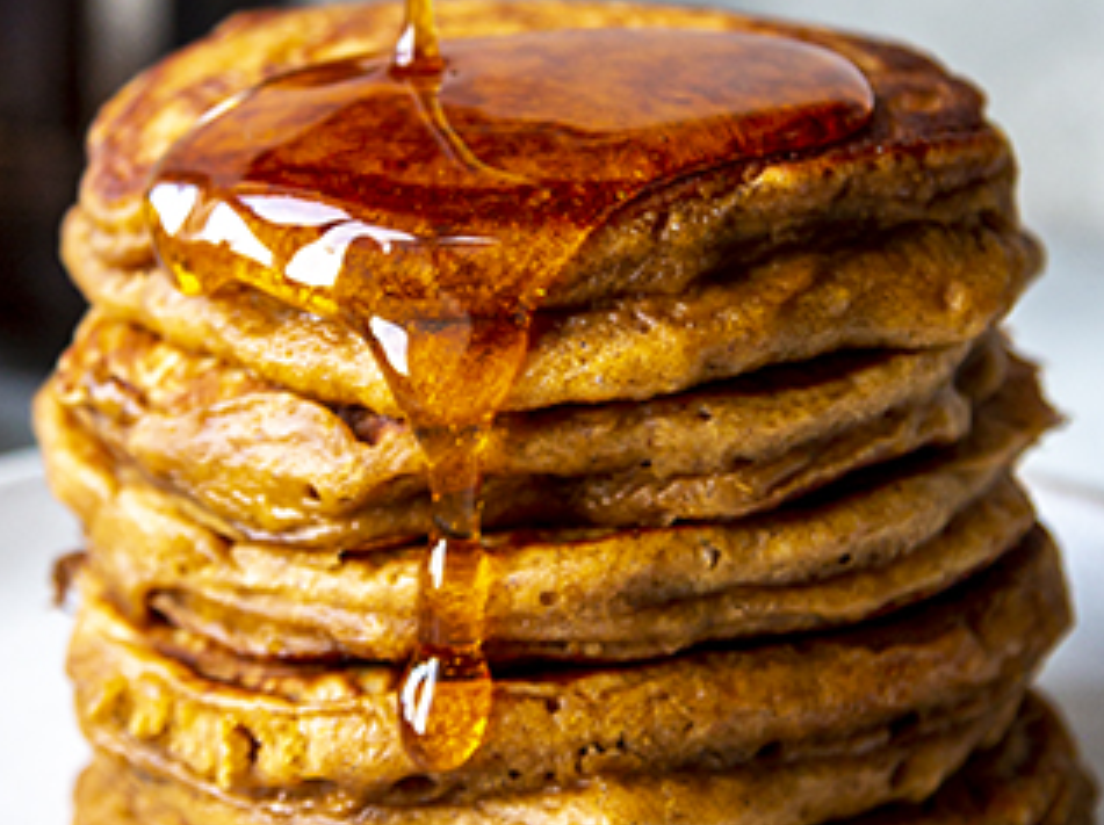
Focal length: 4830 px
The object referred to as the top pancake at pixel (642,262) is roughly 10.9 cm long.
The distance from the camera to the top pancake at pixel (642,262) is 54.1 cm.
